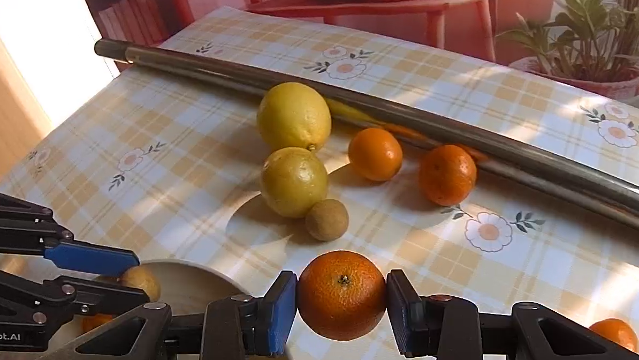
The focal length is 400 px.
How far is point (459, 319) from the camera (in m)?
0.08
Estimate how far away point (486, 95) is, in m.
0.34
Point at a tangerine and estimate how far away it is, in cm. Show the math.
Pixel: (342, 294)
Opposite edges: (341, 250), (341, 340)
Size in the image = 340 - 250 = 90 px
True size: about 3.1 cm
Depth = focal length * true size / size in the image = 400 * 3.1 / 90 = 13.8 cm
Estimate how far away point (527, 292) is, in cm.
21.2
